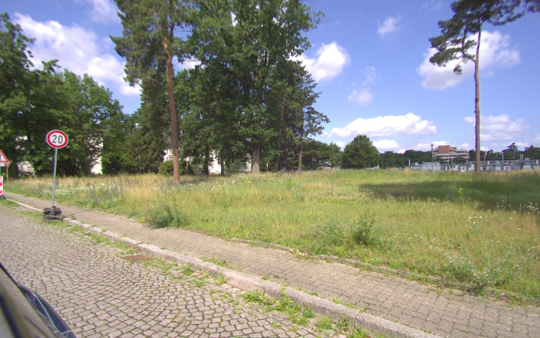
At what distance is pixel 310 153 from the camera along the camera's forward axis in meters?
76.9

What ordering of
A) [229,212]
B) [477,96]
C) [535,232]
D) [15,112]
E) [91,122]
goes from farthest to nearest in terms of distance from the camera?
[91,122], [477,96], [15,112], [229,212], [535,232]

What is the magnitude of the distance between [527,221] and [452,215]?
61.9 inches

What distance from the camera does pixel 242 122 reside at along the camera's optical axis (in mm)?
32773

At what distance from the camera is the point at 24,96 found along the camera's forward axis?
97.1 feet

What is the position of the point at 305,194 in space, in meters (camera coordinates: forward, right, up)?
(15.41, 2.19, -1.41)

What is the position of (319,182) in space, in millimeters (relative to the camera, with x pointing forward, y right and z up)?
(22574, 4278, -1106)

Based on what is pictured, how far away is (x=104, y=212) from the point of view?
10.5 metres

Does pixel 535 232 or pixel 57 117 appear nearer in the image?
pixel 535 232

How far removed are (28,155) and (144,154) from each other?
4185 centimetres

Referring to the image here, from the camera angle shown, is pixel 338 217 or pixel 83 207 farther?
pixel 83 207

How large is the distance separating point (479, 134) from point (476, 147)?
1407 mm

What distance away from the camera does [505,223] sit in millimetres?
6203

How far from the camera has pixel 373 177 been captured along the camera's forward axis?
97.7ft

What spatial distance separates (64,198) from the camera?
1408cm

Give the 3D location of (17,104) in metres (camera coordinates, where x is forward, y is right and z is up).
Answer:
(26.51, -23.50, 5.81)

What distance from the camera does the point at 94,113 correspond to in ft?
145

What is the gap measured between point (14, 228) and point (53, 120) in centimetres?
3082

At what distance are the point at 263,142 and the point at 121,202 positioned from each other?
25.0 metres

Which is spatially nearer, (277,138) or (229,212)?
(229,212)

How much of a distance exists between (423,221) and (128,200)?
9.95 m

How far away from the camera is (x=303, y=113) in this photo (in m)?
76.8

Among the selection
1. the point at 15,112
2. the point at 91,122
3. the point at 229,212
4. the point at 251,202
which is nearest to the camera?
the point at 229,212
